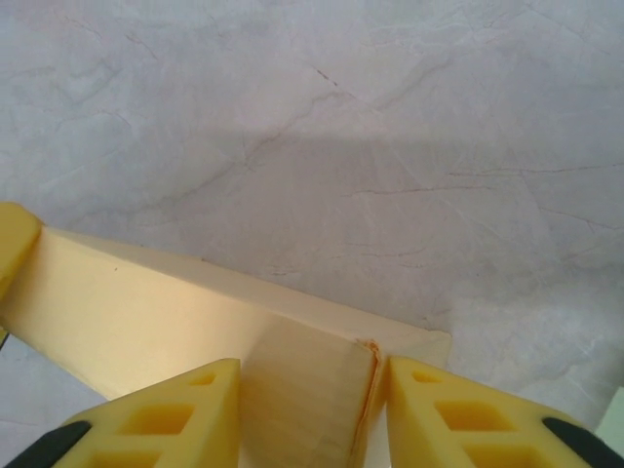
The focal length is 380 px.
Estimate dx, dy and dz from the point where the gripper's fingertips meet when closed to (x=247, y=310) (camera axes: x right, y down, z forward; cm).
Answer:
(-1.7, -1.6, 0.5)

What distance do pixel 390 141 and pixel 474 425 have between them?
0.148 meters

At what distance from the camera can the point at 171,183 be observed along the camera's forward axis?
0.262 metres

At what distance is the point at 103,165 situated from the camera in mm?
300

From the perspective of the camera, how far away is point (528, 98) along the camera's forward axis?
166 mm

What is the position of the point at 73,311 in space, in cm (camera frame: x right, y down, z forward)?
(-7.9, 2.6, 12.9)

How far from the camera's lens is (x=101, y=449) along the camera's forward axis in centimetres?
5.8

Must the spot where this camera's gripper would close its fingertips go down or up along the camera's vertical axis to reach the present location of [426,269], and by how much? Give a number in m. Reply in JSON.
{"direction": "up", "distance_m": 0.019}

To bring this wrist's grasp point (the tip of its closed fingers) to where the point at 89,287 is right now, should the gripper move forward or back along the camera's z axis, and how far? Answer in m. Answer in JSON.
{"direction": "forward", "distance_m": 0.034}

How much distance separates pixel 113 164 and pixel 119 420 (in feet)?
0.895

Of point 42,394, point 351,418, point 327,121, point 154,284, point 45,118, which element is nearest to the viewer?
point 351,418

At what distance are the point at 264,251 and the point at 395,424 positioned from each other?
149 millimetres

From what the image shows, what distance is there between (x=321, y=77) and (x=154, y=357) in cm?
17.3

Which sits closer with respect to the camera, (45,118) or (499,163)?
(499,163)

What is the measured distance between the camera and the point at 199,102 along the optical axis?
0.260 m

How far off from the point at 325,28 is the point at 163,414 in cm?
21.8

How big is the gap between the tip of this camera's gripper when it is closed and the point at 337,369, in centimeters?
1.2

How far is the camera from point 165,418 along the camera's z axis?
7.2 cm

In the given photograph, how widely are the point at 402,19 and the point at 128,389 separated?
20.8cm

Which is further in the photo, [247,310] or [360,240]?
[360,240]

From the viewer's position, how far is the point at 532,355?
153 millimetres

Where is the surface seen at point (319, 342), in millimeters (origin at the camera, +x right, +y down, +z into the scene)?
(3, 24, 87)

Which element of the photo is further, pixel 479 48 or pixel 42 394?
pixel 42 394

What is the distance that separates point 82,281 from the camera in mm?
128

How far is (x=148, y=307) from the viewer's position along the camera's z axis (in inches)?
4.46

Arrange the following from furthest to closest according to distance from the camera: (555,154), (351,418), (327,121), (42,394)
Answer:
(42,394)
(327,121)
(555,154)
(351,418)

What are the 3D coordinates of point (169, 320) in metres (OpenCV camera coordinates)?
(-0.039, 0.024, 0.109)
